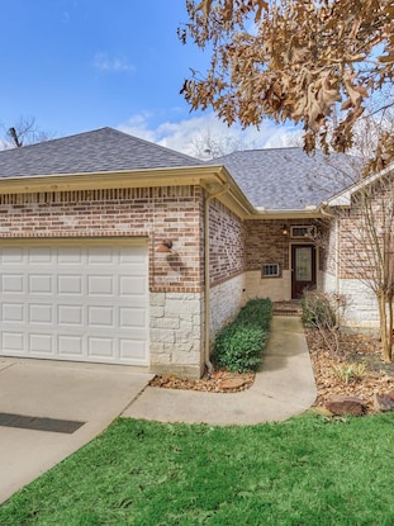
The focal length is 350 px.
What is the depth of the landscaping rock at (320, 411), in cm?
463.1
